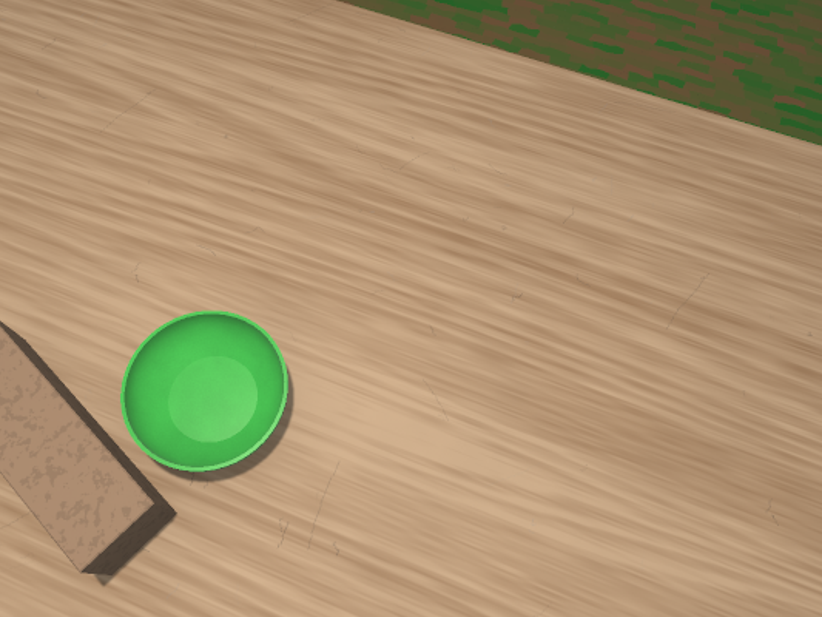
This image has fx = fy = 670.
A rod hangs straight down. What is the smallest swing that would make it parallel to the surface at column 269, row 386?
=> 53 deg
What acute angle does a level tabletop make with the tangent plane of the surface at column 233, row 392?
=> 0 deg
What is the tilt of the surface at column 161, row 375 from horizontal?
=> 35 deg
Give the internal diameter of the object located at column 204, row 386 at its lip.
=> 3.4 inches
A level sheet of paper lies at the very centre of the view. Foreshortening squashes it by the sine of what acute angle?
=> 66 deg
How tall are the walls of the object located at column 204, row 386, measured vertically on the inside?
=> 0.9 inches
